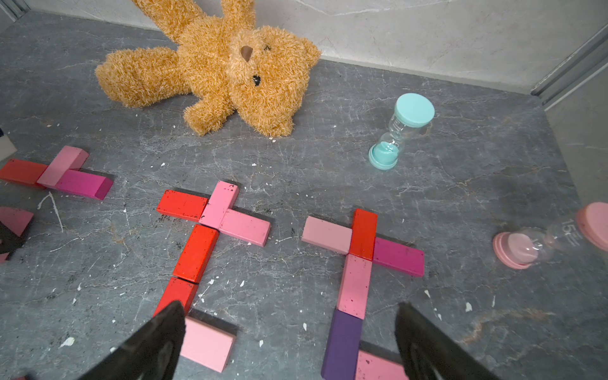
The distance from the camera to the spot at pixel x=237, y=245 comes out to 27.5 cm.
Straight-line distance, the spot at pixel x=450, y=254 to the spot at pixel x=237, y=245: 27.7 cm.
The image puts the spot at pixel x=345, y=258 at a depth of 27.1 cm.
Along the camera's viewing axis, the spot at pixel x=450, y=254 is 27.6 cm out.
Depth-wise, of the spot at pixel x=155, y=73 and the spot at pixel x=158, y=353, the nearer is the spot at pixel x=158, y=353.
The spot at pixel x=391, y=251 lies at roughly 26.2 cm from the camera.
The spot at pixel x=251, y=280 has a depth from the camera of 25.8 cm.
The spot at pixel x=391, y=251 and the spot at pixel x=155, y=73 sit about 40.7 cm from each other.
